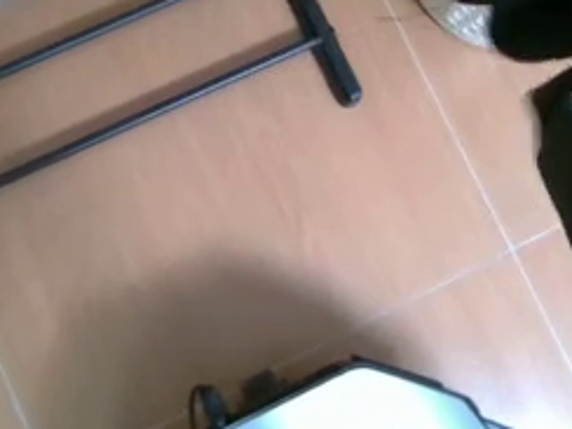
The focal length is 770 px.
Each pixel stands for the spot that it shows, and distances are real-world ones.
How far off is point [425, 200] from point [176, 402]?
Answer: 0.52 m
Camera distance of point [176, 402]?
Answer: 1.20 m
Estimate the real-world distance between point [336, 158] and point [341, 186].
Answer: 0.05 m
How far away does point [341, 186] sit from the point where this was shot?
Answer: 1.28 m
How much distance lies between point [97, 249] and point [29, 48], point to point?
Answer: 0.35 m
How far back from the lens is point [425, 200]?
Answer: 1.31 m
